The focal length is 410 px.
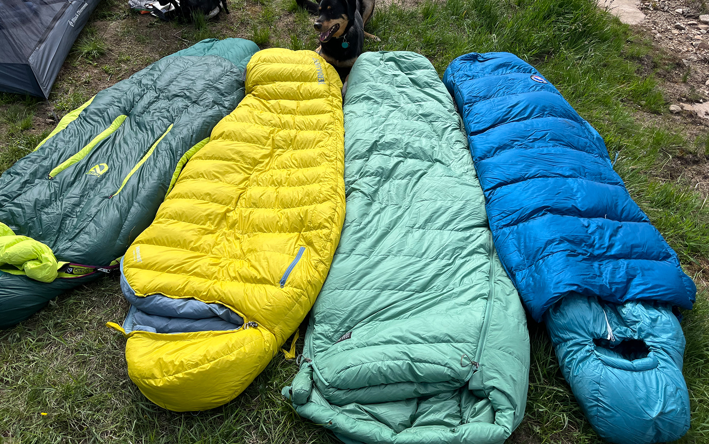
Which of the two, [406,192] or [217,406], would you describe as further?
[406,192]

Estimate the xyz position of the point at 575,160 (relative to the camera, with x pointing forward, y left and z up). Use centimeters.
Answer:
(260, -140, 39)

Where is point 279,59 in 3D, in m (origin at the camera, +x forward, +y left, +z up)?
(3.22, 0.59, 1.28)

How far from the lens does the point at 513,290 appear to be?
2.20 meters

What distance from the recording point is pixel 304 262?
7.16 feet

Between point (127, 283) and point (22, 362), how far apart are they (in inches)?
29.9

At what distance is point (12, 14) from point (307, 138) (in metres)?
3.02

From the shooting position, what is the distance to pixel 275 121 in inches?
113

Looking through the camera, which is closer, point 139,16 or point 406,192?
point 406,192

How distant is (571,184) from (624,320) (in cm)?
82

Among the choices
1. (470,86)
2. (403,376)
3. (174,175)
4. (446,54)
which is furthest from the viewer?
(446,54)

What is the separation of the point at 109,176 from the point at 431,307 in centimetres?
216

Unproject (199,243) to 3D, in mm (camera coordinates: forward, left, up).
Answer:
(2262, 857, -118)

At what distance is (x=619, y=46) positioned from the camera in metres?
4.48

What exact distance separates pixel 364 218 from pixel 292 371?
3.13 feet

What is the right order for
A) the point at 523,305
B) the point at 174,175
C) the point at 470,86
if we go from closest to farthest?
1. the point at 523,305
2. the point at 174,175
3. the point at 470,86

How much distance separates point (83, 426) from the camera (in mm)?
2014

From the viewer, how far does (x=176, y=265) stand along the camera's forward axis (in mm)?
2160

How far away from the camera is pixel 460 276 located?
2211 mm

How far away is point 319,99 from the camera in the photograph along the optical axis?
119 inches

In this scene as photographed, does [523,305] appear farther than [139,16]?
No

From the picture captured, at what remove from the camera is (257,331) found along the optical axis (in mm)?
2021

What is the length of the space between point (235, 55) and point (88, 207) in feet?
6.01
